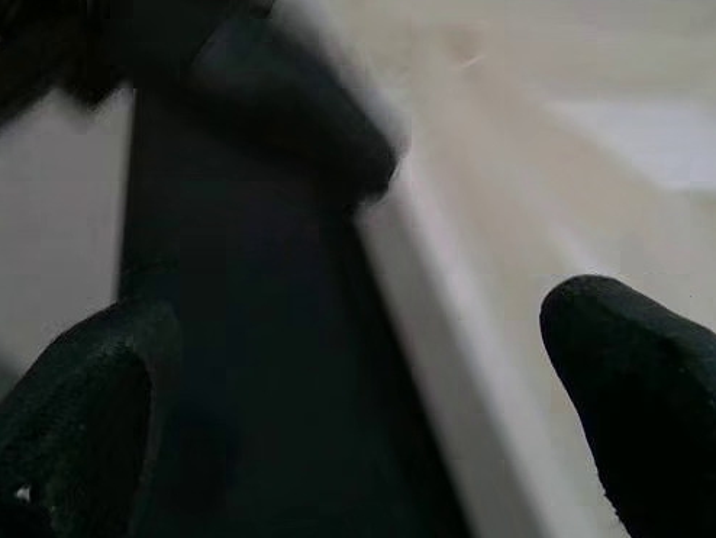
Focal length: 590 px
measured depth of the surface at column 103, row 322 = 8 cm
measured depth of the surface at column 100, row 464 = 7 cm
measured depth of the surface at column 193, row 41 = 11 cm
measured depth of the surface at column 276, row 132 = 12 cm
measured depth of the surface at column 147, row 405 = 8 cm
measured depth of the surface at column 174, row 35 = 11 cm
